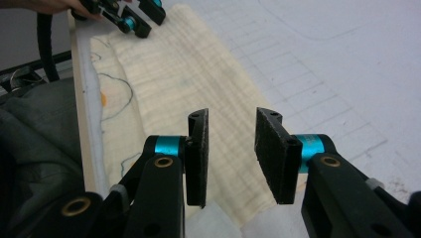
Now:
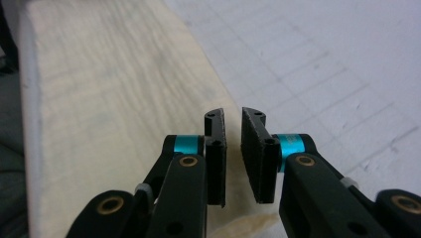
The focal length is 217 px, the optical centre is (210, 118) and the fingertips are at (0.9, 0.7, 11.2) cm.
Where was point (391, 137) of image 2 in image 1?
[367, 146]
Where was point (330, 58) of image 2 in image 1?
[325, 85]
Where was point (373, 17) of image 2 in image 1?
[359, 57]
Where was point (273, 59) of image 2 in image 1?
[281, 84]
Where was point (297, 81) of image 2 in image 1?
[299, 102]
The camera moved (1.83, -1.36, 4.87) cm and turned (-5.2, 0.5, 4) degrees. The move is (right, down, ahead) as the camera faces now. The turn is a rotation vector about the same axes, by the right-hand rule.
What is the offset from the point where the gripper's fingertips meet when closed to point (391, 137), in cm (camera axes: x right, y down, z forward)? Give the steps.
Same point in image 1: (367, 146)
Lens distortion: small
With the camera's turn undone = (367, 146) rotated by (5.2, -0.5, -4) degrees = (364, 115)
Parallax in x = 364 - 391 = -27 px
Pixels from centre = 364 - 210 = 154 px
Depth = (focal length · move right - pixels from centre · move ahead) / parallax = (217 · 1.83 - 154 · 4.87) / (-27) = (397.11 - 749.98) / (-27) = -352.87 / (-27) = 13.1 cm
Right of the camera ≈ 11.1 cm
Down from the camera ≈ 1.1 cm
From the fingertips = (right, down, depth) - fingertips = (11.1, 1.1, 13.1) - (0.9, 0.7, 11.2) = (10.2, 0.4, 1.9) cm
Between the fingers? no
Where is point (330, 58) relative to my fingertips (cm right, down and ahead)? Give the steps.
Same point in image 1: (325, 85)
Lens distortion: small
With the camera's turn undone = (325, 85) rotated by (5.2, -0.5, -4) degrees = (322, 57)
Parallax in x = 322 - 330 = -8 px, too small to triangulate
Estimated depth ≈ 16.8 cm
Right of the camera ≈ 9.4 cm
Down from the camera ≈ -4.8 cm
From the fingertips = (right, down, depth) - fingertips = (9.4, -4.8, 16.8) - (0.9, 0.7, 11.2) = (8.5, -5.5, 5.6) cm
Between the fingers? no
